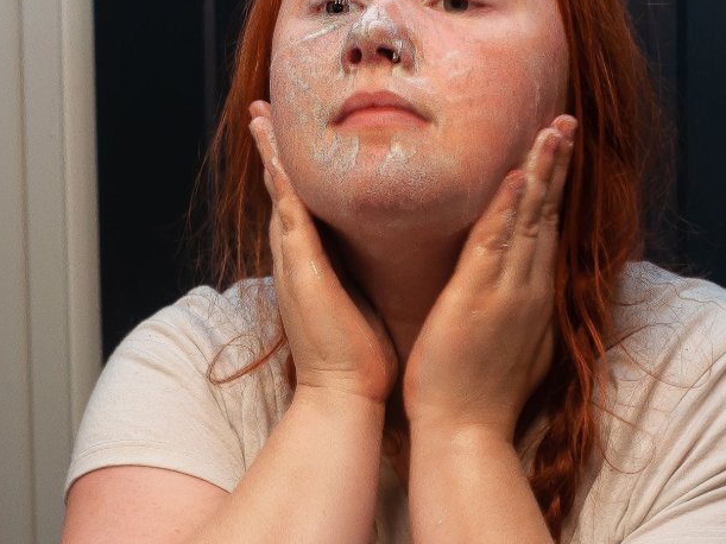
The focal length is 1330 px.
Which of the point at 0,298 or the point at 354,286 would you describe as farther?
the point at 0,298

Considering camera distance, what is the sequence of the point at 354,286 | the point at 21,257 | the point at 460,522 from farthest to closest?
the point at 21,257
the point at 354,286
the point at 460,522

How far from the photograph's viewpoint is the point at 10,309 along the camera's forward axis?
1231 millimetres

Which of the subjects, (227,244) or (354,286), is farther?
(227,244)

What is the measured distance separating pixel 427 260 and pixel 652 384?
15cm

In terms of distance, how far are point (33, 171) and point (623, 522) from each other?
0.69 m

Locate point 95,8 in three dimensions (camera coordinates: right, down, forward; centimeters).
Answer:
(-24, -24, 121)

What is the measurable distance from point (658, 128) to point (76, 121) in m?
0.55

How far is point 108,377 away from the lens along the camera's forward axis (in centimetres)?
85

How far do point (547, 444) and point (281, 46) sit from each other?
0.90ft

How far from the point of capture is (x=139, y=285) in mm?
1232

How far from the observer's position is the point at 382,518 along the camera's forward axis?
798 millimetres

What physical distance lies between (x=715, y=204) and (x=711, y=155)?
4 centimetres

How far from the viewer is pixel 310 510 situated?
0.70 m

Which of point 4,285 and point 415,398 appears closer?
point 415,398

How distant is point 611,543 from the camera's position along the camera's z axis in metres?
0.74

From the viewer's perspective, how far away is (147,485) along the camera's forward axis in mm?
772

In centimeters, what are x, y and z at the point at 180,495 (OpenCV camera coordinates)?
(-10, 13, 77)

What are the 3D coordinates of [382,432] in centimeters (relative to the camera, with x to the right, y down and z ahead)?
(1, 9, 76)

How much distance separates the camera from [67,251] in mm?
1230

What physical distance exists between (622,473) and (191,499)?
0.24 meters

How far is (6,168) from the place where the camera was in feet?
3.99

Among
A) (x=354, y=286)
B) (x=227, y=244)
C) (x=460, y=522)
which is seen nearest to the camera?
(x=460, y=522)
